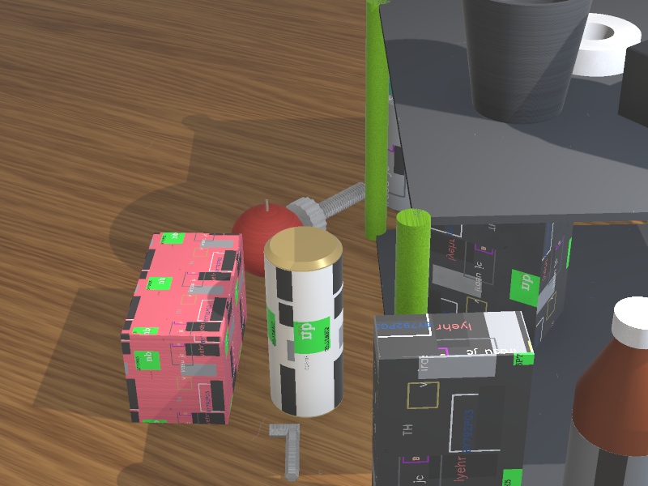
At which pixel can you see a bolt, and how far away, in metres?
(326, 207), 1.046 metres

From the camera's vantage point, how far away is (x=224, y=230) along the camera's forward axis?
1.062m

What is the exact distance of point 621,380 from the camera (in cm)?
63.6

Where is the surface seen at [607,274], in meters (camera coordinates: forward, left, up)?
(0.985, -0.236, -0.026)

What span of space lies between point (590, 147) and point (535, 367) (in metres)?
0.221

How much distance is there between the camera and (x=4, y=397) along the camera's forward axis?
0.870 meters

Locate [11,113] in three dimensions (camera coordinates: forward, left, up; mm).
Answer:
(1269, 336, 139)

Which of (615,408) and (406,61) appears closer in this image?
(615,408)

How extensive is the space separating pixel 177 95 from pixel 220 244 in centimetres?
44.6

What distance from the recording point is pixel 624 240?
103.0cm

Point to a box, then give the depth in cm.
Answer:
[185, 329], 80.4 cm

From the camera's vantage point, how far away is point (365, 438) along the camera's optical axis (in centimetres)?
82.6

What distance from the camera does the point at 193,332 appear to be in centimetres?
80.1

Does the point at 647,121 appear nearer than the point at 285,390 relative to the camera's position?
Yes

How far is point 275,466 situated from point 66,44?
0.788 metres

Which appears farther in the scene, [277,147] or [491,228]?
[277,147]

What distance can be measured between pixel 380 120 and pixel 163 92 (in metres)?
0.403

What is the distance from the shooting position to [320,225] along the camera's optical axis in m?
1.026

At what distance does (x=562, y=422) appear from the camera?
0.830 meters
